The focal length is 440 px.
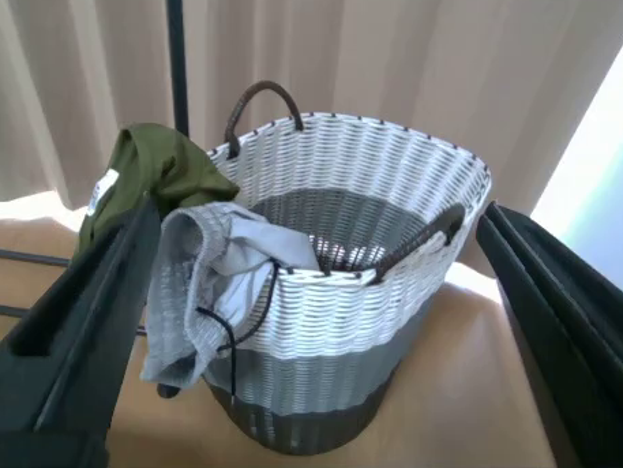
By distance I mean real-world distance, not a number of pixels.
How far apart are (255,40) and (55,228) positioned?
0.645 meters

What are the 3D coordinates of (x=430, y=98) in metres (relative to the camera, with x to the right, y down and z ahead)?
(0.243, -0.277, 0.924)

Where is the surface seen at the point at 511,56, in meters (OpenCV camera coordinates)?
(0.381, -0.338, 0.862)

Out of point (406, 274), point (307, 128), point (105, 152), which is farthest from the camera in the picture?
point (105, 152)

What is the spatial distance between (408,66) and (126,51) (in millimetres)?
561

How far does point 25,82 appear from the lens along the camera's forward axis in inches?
35.52

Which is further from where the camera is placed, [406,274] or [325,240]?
[325,240]

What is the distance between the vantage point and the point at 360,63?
0.877m

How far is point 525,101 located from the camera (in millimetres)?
881

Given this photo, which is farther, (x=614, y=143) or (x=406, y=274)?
(x=614, y=143)

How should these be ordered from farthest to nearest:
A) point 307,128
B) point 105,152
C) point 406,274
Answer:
point 105,152 > point 307,128 > point 406,274

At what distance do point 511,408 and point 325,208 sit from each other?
51.3 centimetres

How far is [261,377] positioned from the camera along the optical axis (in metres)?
0.522

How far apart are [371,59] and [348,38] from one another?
6.1cm

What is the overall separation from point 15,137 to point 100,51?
0.308 metres

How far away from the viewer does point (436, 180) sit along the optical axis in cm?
72.7

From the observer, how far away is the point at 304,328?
0.450 meters

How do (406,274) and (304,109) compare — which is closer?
(406,274)

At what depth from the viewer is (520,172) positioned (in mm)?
932

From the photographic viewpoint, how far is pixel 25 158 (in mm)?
1016

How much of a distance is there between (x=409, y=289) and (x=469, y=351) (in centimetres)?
53.6

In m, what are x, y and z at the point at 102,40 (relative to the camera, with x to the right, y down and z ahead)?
(-0.414, -0.385, 0.859)

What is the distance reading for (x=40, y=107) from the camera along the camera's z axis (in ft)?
3.056
